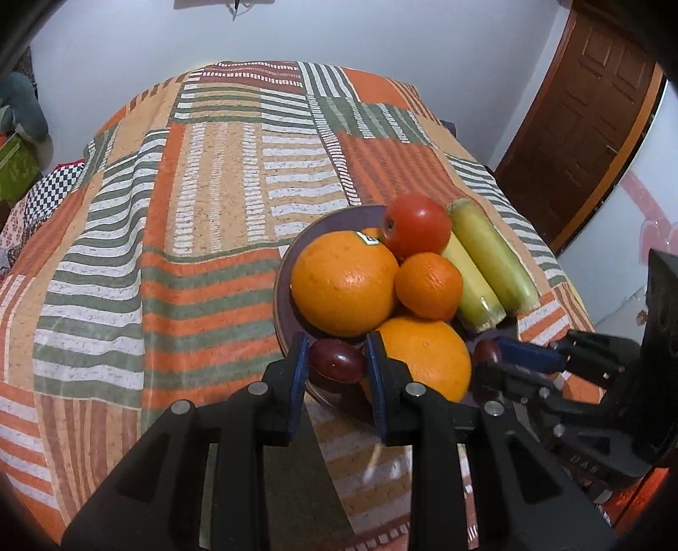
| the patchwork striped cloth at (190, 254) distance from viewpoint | 18.4cm |
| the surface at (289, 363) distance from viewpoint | 9.6cm |
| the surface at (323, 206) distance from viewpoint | 24.4cm |
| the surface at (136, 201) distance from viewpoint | 17.6cm |
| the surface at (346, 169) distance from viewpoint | 28.1cm |
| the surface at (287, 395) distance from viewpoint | 7.9cm |
